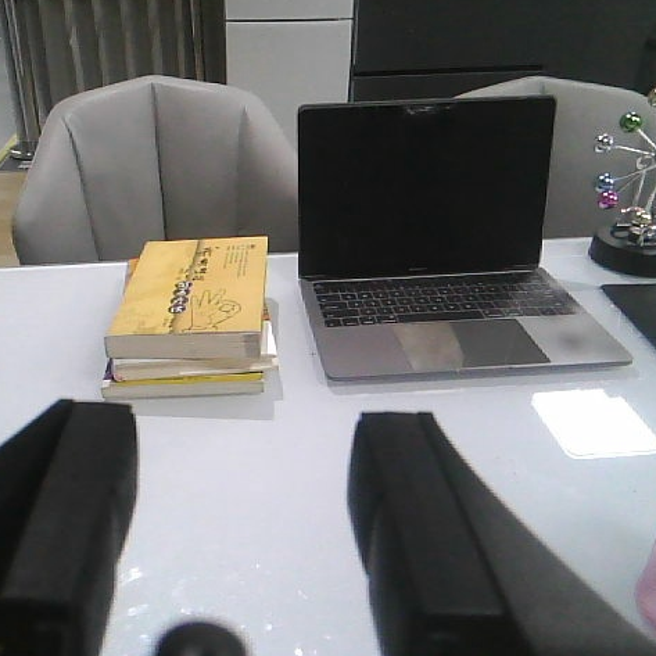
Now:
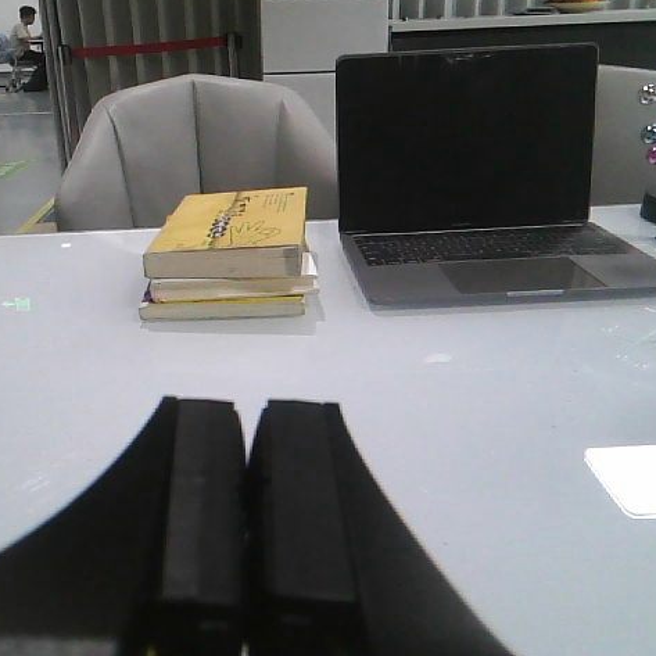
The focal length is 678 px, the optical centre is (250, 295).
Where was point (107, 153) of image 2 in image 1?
[64, 165]
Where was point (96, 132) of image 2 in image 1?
[52, 143]
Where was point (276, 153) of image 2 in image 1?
[238, 164]
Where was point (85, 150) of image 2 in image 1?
[41, 162]
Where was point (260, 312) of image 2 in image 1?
[220, 390]
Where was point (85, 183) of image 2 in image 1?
[42, 199]
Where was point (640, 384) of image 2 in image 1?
[572, 492]
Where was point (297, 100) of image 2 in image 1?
[259, 107]
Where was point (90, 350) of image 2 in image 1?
hidden
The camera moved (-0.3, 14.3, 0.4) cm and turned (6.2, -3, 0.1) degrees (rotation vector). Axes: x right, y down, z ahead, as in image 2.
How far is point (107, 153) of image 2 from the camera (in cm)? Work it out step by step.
Match in image 1: (64, 165)
Lens distortion: small
Corrected for the turn = (64, 165) rotated by (-6.2, 3, -0.1) degrees = (104, 241)
Parallax in y = 241 − 153 = 88 px
Pixels from centre = 241 − 295 = -54 px
Depth = (focal length × move down − pixels from centre × move ahead) / parallax = (678 × 14.3 − (-54) × 0.4) / 88 = (9695.4 − (-21.6)) / 88 = 9717 / 88 = 110.4 cm
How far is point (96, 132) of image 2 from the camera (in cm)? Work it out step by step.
Match in image 1: (52, 143)
Lens distortion: small
Corrected for the turn = (52, 143) rotated by (-6.2, 3, -0.1) degrees = (93, 220)
Parallax in y = 220 − 132 = 88 px
Pixels from centre = 220 − 295 = -75 px
Depth = (focal length × move down − pixels from centre × move ahead) / parallax = (678 × 14.3 − (-75) × 0.4) / 88 = (9695.4 − (-30)) / 88 = 9725.4 / 88 = 110.5 cm
